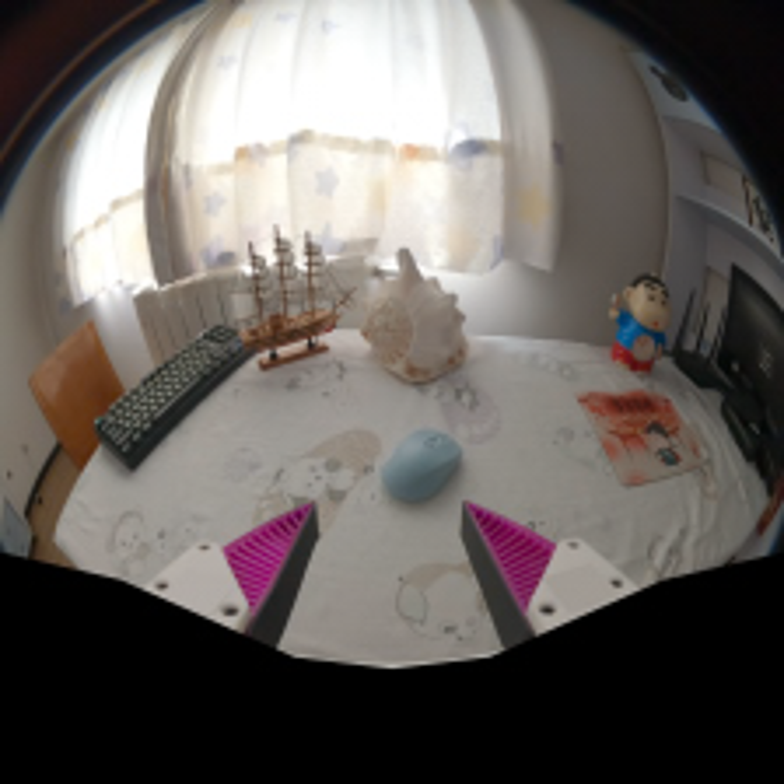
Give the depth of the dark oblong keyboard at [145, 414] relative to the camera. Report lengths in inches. It's roughly 12.6 in from the lens.
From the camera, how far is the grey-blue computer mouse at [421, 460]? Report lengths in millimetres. The grey-blue computer mouse at [421, 460] sits about 301 mm away.
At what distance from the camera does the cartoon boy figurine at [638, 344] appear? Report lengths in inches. Approximately 18.9 in.
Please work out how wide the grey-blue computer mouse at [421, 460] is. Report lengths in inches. Best guess: 2.4 in.
